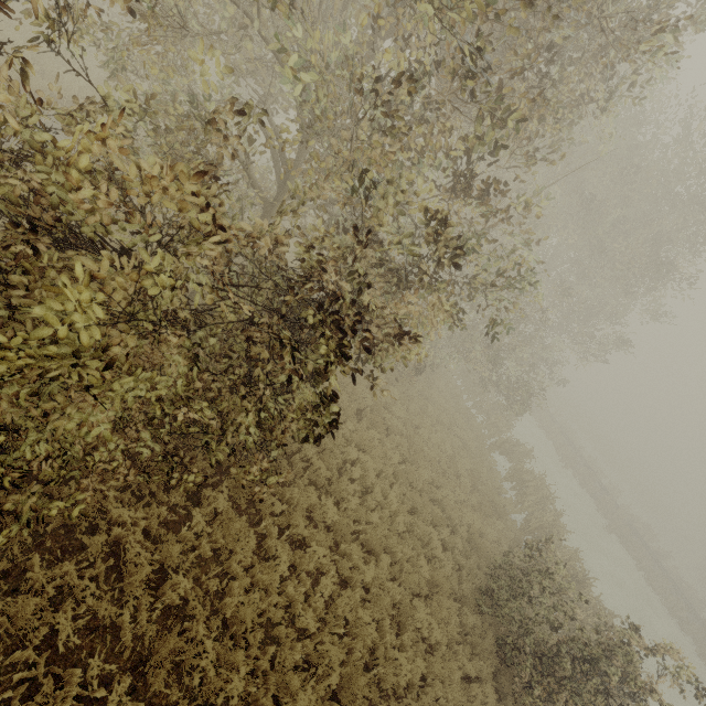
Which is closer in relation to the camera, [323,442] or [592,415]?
[323,442]

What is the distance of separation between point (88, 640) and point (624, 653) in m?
10.1

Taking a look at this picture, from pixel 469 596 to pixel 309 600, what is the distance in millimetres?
5925

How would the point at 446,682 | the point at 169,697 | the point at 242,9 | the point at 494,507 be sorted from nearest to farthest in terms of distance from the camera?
the point at 169,697, the point at 242,9, the point at 446,682, the point at 494,507

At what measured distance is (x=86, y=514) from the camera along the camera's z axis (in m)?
4.11

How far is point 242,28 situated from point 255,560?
931 cm

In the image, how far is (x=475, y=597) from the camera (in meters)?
10.6

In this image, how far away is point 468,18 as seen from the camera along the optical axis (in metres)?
2.96

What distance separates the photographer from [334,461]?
9.95 meters

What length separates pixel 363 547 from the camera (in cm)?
926

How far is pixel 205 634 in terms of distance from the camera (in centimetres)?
566

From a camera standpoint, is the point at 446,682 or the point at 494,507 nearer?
the point at 446,682

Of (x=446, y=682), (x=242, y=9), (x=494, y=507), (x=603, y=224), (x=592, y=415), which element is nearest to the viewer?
(x=242, y=9)

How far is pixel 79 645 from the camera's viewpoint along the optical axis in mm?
4723

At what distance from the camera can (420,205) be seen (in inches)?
165

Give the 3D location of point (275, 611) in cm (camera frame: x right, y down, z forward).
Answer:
(-146, 487, 664)

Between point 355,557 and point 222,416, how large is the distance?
4.95 metres

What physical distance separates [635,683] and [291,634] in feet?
25.0

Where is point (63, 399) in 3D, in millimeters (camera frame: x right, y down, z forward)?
(-2280, 369, 2779)

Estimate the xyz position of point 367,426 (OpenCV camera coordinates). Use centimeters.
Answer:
(53, 259, 1247)

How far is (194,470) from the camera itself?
19.7ft

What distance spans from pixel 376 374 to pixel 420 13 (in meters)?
12.1

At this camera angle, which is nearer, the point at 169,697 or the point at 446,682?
the point at 169,697
